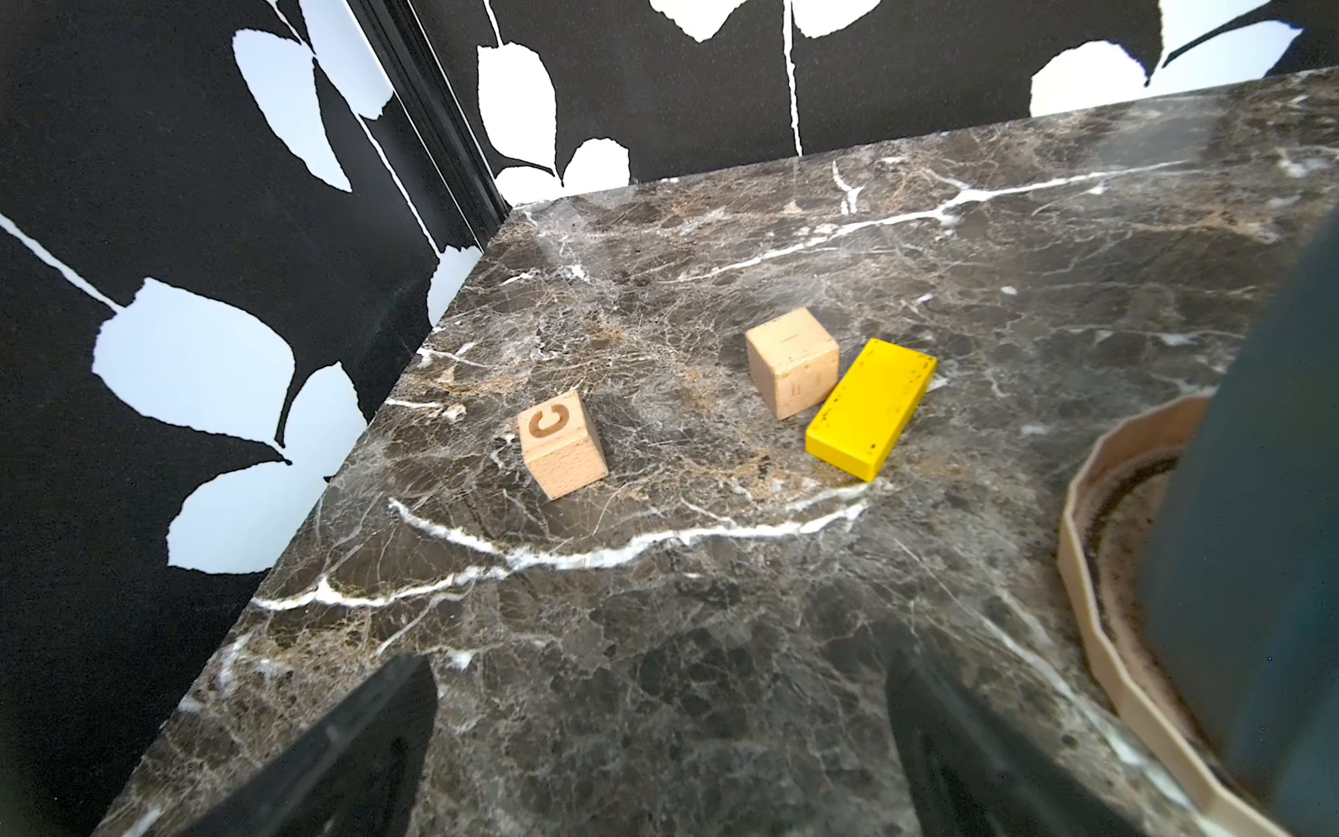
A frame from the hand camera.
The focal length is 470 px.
Operator: Tell me the actual length of the yellow block. I need it in cm. Number only.
Robot: 5.9
Operator: Depth reading at the yellow block in cm? Number only.
Robot: 18.6
